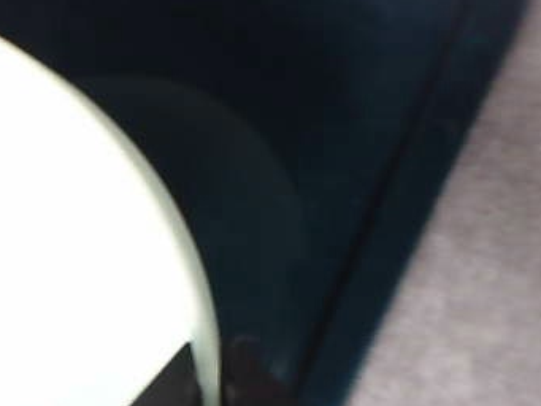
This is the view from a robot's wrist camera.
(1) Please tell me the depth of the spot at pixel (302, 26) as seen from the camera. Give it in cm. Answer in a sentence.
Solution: In this image, the depth of the spot at pixel (302, 26) is roughly 16 cm.
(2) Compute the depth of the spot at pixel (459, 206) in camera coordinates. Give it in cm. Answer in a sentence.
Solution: The depth of the spot at pixel (459, 206) is 16 cm.
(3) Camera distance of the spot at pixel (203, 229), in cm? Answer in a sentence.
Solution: Relative to the camera, the spot at pixel (203, 229) sits at a depth of 17 cm.
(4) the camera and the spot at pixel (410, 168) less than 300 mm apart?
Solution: Yep
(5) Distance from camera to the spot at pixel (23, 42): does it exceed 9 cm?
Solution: Yep
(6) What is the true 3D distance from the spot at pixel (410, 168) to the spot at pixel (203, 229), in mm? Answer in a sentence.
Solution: The spot at pixel (203, 229) lies at a distance from the spot at pixel (410, 168) of about 48 mm.
